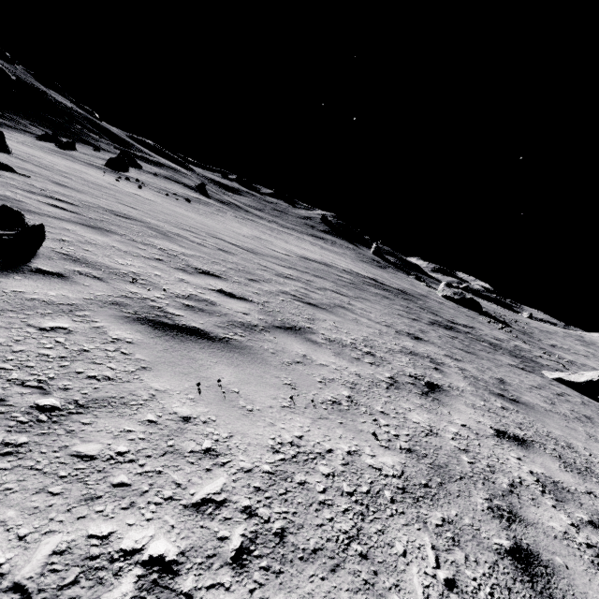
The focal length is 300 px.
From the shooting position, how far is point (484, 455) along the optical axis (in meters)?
2.77

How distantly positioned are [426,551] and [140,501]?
1328 millimetres

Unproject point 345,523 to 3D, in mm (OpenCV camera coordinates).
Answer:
(219, 1059, 1415)

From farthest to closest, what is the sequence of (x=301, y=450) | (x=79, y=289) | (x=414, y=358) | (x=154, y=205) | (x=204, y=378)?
(x=154, y=205)
(x=414, y=358)
(x=79, y=289)
(x=204, y=378)
(x=301, y=450)

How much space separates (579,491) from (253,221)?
105ft

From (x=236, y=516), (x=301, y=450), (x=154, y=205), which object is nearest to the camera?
(x=236, y=516)

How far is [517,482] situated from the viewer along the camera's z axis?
98.7 inches

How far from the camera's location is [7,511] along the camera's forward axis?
3.11 feet

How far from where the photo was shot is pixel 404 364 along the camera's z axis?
16.1 ft

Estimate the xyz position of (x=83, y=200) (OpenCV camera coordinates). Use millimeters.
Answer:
(-5594, -2560, 7766)

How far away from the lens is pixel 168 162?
66.5 meters

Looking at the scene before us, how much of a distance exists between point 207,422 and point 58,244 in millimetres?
3415

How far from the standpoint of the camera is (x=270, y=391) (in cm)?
234

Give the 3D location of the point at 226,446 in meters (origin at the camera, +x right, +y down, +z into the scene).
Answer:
(-0.39, 0.78, 1.59)

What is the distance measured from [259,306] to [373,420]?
106 inches

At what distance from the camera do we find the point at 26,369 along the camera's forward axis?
1564 mm

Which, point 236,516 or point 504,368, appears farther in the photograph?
point 504,368

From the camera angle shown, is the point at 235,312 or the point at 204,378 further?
the point at 235,312

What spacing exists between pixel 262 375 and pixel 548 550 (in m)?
2.15

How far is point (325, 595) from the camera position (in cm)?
108

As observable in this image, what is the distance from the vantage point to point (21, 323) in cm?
192

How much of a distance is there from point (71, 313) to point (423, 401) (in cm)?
362
